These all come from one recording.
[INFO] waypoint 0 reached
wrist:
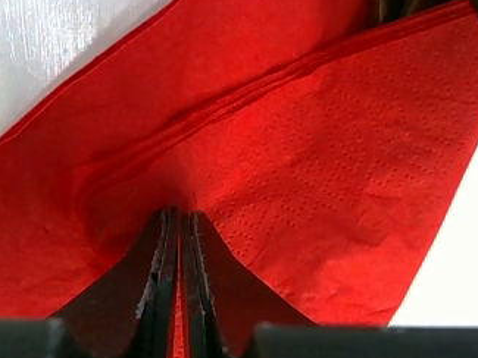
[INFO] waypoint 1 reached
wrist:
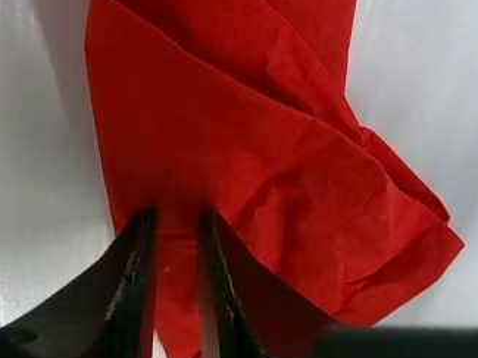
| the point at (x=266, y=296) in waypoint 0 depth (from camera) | 93 millimetres. |
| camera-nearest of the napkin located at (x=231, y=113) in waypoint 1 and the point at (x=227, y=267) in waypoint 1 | The point at (x=227, y=267) in waypoint 1. |
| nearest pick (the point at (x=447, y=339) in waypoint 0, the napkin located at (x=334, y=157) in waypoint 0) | The point at (x=447, y=339) in waypoint 0. |
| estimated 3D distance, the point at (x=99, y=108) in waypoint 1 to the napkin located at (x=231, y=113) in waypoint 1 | 30 millimetres. |
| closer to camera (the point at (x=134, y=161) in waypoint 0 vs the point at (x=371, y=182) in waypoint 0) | The point at (x=134, y=161) in waypoint 0. |
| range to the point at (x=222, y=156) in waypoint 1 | 136 millimetres. |
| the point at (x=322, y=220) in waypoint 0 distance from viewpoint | 165 millimetres. |
